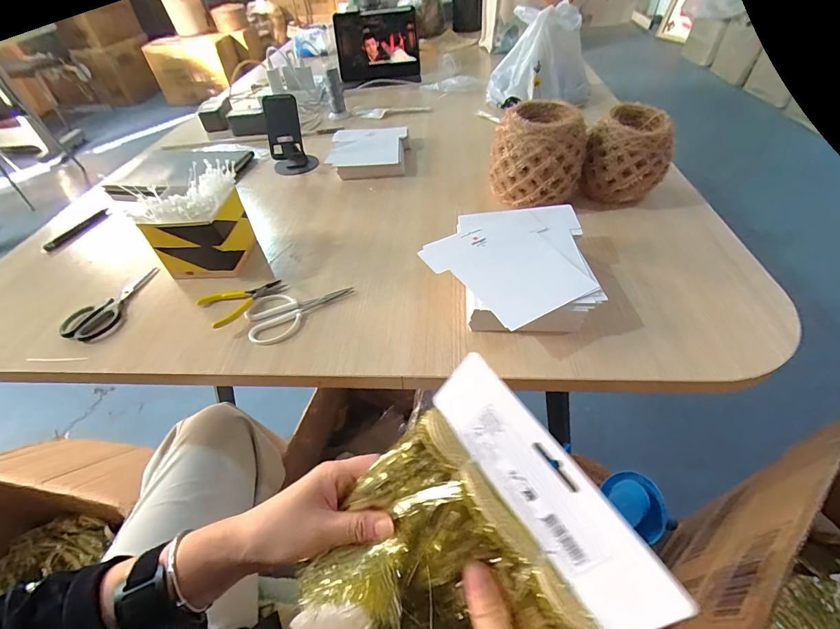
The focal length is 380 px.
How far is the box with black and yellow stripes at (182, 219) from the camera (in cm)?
56.7
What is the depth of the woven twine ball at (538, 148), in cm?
64.7
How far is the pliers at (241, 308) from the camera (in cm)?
53.8
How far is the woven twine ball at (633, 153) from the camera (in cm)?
64.4
